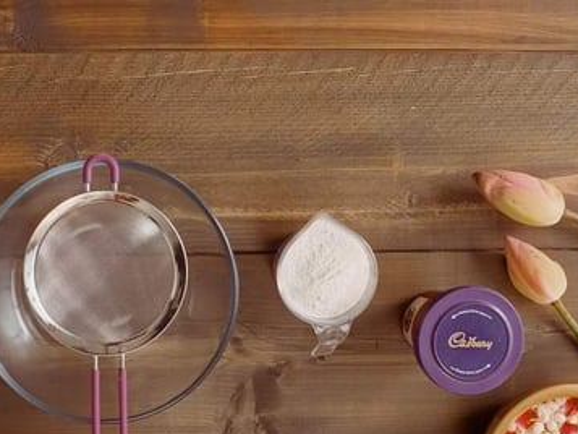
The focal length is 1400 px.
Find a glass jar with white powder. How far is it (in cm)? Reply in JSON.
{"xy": [326, 279], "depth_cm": 126.8}
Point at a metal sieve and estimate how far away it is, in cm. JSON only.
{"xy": [104, 287], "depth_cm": 124.6}
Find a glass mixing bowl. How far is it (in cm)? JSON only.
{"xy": [68, 365], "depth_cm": 123.1}
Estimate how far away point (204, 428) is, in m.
1.322
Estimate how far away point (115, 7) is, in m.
1.306
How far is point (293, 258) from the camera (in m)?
1.280
